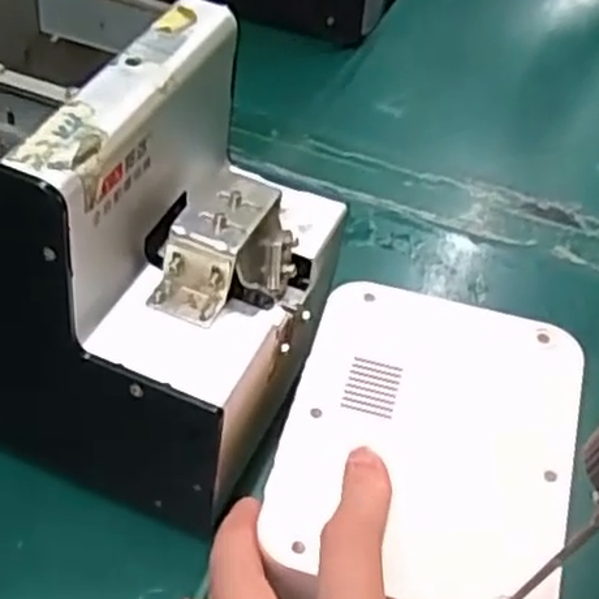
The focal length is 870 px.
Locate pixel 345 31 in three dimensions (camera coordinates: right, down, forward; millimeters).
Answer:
(29, -180, 628)

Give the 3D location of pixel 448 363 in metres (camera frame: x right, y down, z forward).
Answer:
(0.055, 0.025, 0.339)

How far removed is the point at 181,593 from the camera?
0.310 metres

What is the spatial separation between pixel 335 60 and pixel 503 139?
0.124 metres

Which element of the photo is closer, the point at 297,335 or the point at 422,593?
the point at 422,593

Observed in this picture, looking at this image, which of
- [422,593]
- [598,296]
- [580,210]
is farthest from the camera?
[580,210]

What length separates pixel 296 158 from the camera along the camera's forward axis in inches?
20.71

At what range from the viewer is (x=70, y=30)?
0.353m

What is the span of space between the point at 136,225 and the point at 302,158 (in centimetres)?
21.6

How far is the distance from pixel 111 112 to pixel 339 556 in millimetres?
154

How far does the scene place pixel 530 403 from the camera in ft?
1.086

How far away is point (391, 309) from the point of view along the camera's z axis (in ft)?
1.157

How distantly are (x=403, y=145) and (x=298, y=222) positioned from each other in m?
0.215

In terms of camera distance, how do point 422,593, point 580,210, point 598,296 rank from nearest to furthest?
point 422,593 → point 598,296 → point 580,210

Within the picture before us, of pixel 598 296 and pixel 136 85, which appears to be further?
pixel 598 296

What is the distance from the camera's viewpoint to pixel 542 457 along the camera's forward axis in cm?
31.5

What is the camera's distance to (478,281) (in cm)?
46.8

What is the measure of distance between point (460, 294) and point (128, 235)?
204 millimetres

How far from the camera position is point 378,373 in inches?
13.02

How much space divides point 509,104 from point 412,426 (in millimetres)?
361

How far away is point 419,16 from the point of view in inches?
26.80

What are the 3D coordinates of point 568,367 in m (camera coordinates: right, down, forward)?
(0.098, 0.027, 0.341)

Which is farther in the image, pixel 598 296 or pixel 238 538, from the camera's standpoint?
pixel 598 296
